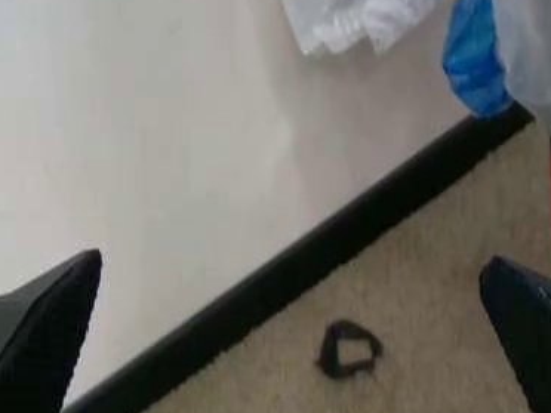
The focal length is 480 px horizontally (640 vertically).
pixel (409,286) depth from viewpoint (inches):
20.4
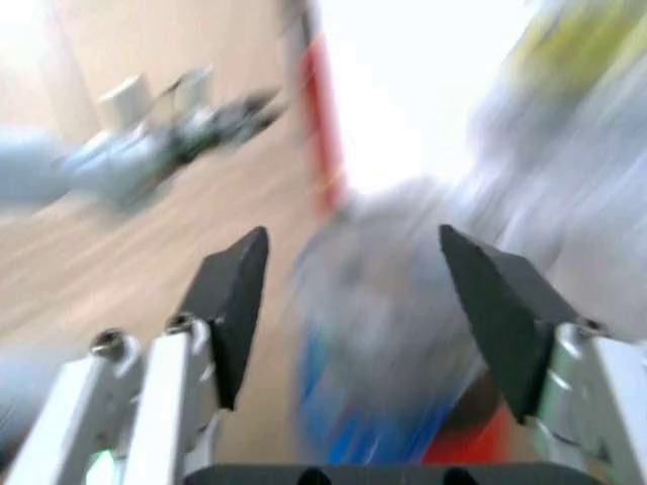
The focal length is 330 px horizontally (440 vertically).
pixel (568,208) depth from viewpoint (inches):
14.5
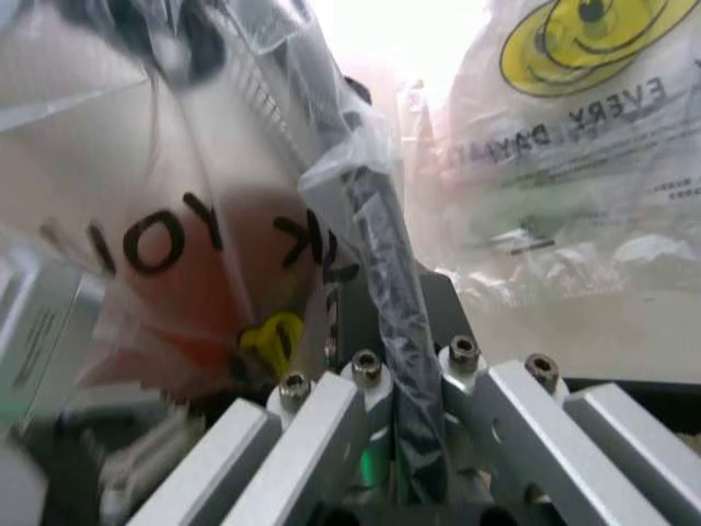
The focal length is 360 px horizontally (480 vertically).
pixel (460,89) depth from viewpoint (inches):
13.3
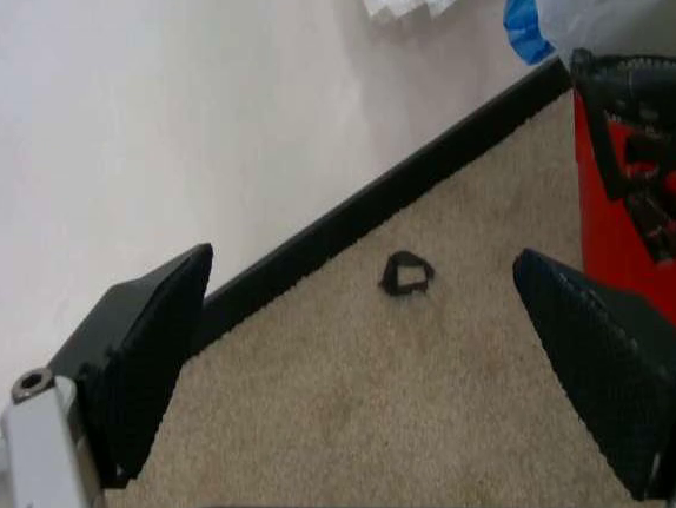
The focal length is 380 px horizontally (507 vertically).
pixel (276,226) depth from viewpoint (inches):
19.3
